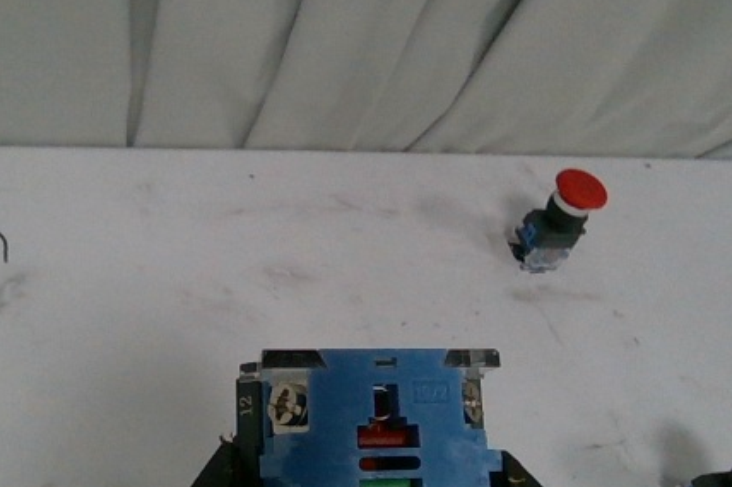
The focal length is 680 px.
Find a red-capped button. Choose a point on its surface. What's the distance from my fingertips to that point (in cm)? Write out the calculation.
Where the fingertips would meet: at (355, 446), depth ≈ 10.2 cm
Red-capped button: at (580, 190), depth ≈ 46.9 cm
Ahead = object depth - fingertip depth = 46.9 - 10.2 = 36.7 cm
Right of the fingertips ≈ 18.8 cm
Down from the fingertips ≈ -9.9 cm
Distance = sqrt(ahead^2 + right^2 + down^2) = sqrt(36.7^2 + 18.8^2 + (-9.9)^2) = 42.4 cm
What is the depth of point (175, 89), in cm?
45.0
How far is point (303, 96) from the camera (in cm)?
47.4
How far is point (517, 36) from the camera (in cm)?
45.9
